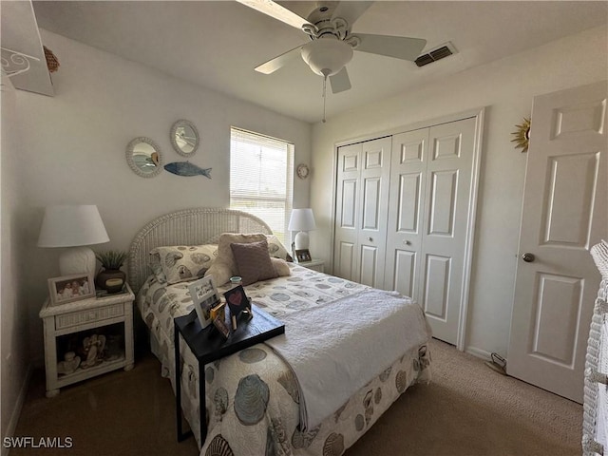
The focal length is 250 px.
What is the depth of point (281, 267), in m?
2.291
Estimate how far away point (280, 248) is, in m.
2.729
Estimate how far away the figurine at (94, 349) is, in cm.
181.9
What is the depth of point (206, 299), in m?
1.184
